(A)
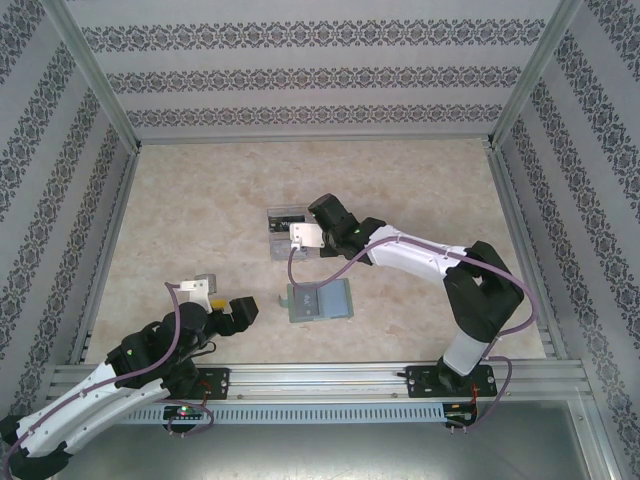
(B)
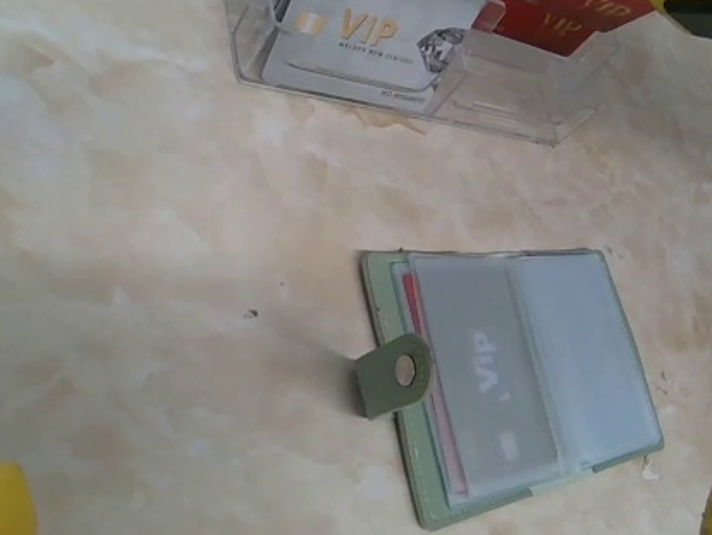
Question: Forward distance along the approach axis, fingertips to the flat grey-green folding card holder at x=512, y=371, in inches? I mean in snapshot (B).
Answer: 6.5 inches forward.

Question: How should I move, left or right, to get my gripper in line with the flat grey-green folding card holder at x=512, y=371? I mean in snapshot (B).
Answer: Right, that's it.

